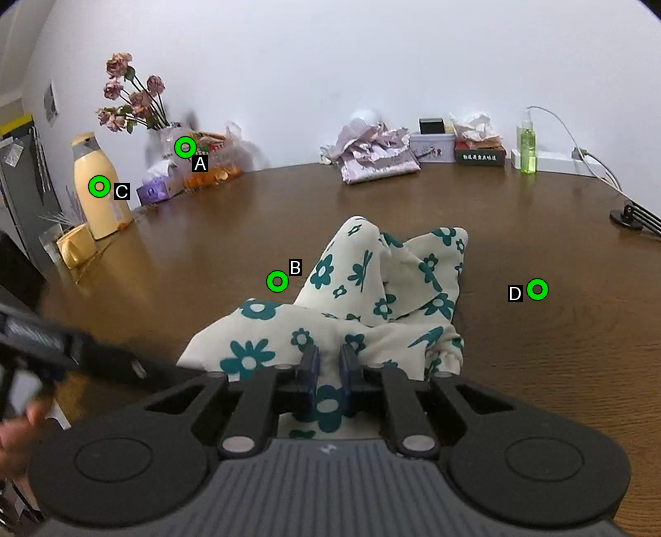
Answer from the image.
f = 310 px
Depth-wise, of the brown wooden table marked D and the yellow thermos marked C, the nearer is the brown wooden table.
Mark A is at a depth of seventy-six centimetres.
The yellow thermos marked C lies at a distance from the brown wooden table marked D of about ninety-one centimetres.
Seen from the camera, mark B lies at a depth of thirty centimetres.
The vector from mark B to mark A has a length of seventy centimetres.
